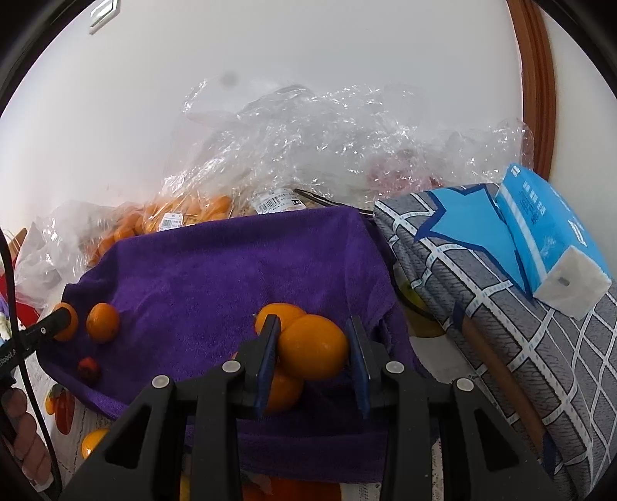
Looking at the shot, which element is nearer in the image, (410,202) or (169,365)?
(169,365)

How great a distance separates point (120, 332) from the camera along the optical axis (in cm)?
17.1

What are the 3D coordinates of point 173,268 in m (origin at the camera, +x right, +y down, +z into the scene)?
(-0.160, 0.008, 0.239)

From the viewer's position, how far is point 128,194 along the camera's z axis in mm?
356

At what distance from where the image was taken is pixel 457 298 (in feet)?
0.406

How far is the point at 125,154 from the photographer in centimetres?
31.1

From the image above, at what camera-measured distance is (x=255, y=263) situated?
0.227 meters

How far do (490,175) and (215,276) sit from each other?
38.9 centimetres

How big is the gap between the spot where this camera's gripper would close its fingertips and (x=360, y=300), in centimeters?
4.0

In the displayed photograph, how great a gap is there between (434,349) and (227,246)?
0.219m

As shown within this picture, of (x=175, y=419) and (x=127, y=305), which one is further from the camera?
(x=127, y=305)

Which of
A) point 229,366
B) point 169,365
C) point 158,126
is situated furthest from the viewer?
point 158,126

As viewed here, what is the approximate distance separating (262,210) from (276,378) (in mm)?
198

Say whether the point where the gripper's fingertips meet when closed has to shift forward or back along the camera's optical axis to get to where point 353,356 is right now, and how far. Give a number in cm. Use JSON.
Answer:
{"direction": "back", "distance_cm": 3.5}

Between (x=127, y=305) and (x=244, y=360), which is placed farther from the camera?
(x=127, y=305)

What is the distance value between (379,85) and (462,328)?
0.339 metres

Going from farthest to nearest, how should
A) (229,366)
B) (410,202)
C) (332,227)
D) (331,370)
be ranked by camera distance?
1. (332,227)
2. (410,202)
3. (331,370)
4. (229,366)

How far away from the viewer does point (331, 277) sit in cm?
19.8

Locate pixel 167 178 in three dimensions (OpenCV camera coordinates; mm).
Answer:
(-254, -147, 339)

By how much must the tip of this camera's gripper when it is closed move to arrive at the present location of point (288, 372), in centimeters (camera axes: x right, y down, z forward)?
(-1.2, 1.4, -2.8)

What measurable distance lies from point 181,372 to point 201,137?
1.101ft

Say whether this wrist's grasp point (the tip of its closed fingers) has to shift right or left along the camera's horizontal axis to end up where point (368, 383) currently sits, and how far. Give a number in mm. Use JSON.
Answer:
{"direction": "right", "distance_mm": 18}

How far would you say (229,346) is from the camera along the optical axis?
159 millimetres

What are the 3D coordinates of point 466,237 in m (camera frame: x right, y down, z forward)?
(0.123, -0.020, 0.161)

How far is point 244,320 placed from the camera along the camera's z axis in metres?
0.176

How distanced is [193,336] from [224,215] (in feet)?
0.542

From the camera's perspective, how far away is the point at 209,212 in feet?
0.917
